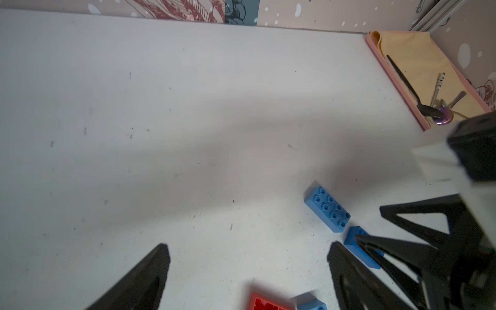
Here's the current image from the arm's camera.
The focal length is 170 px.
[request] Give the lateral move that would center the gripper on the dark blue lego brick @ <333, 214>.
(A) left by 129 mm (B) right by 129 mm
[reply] (B) right by 129 mm
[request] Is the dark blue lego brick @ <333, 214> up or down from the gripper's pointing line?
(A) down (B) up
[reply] (A) down
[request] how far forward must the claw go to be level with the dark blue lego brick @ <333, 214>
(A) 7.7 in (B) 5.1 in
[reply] (B) 5.1 in
